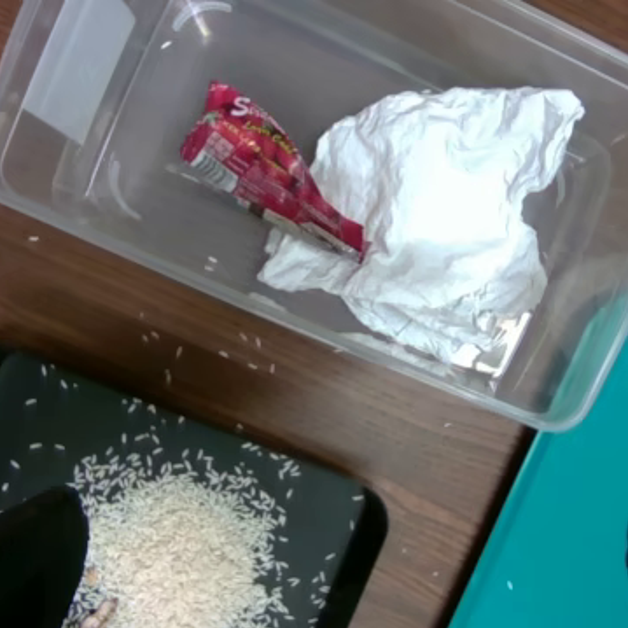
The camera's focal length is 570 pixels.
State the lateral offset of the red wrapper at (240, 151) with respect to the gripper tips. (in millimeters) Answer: Left 74 mm
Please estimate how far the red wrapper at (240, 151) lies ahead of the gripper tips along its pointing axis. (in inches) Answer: ~11.1 in
